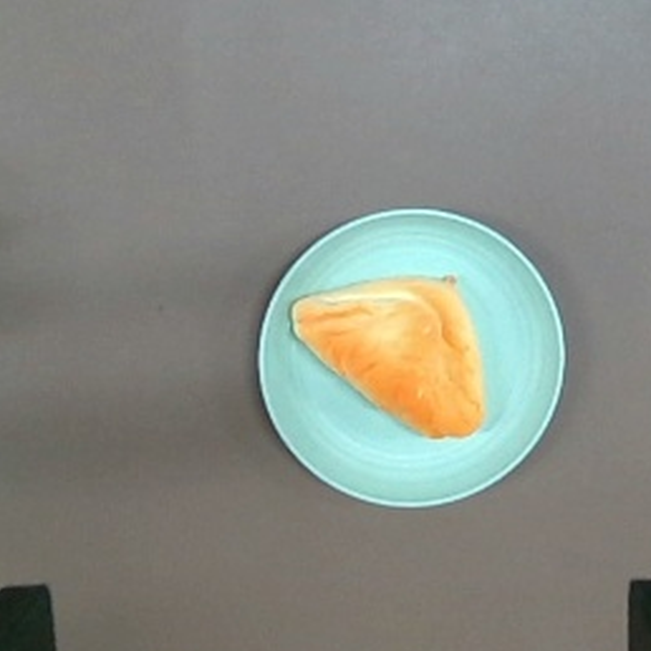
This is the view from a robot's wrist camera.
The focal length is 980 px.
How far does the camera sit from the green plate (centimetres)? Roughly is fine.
Estimated at 65 cm.

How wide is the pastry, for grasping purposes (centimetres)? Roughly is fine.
Around 9 cm, I'd say.

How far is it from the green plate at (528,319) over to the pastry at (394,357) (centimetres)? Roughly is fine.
~10 cm

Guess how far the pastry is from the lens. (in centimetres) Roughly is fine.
That's 61 cm.

